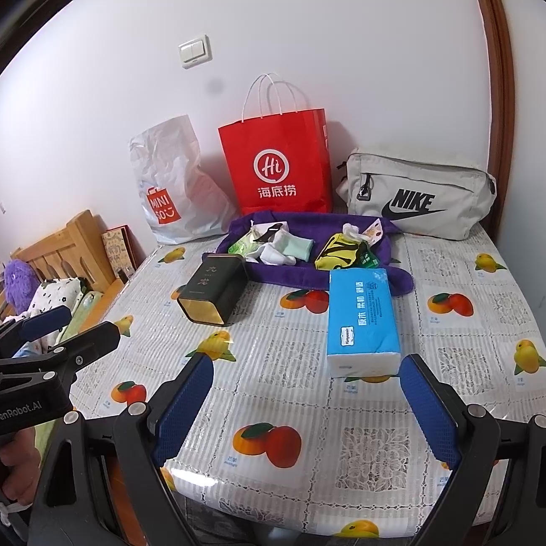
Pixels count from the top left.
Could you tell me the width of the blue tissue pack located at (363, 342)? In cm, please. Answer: about 8.3 cm
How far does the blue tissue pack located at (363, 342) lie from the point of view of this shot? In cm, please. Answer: about 29.1 cm
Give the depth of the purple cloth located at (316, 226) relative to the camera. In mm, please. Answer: about 594 mm
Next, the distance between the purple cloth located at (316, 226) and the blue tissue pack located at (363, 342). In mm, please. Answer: about 368 mm
